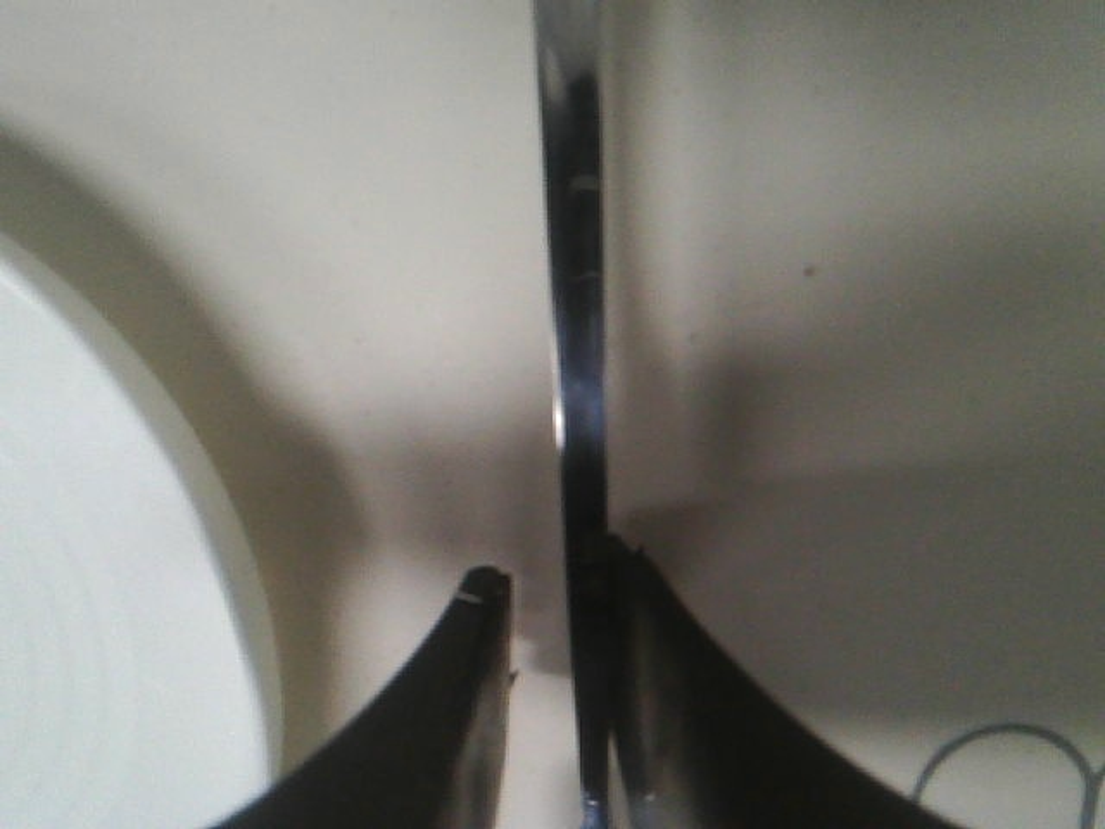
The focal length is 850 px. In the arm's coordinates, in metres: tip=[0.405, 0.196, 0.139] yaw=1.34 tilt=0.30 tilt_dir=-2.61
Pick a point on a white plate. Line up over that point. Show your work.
White plate: at (140, 703)
Spot straight below the gripper: (582, 601)
Error right in the picture ≈ -0.082 m
Error up in the picture ≈ -0.026 m
Picture right, in the arm's axes = (cos(yaw), sin(yaw)) = (cos(1.34), sin(1.34)) = (0.229, 0.973)
Picture up, in the arm's axes = (-sin(yaw), cos(yaw)) = (-0.973, 0.229)
Move = error right * picture right + error up * picture up = -0.082 * (0.229, 0.973) + (-0.026) * (-0.973, 0.229) = (0.007, -0.086) m
Goal = tip + move = (0.405, 0.196) + (0.007, -0.086) = (0.412, 0.110) m
Distance to move = sqrt(0.007^2 + (-0.086)^2) = 0.086 m
Lined up to begin with (within 0.02 m)? 0.086 >= 0.02, so no
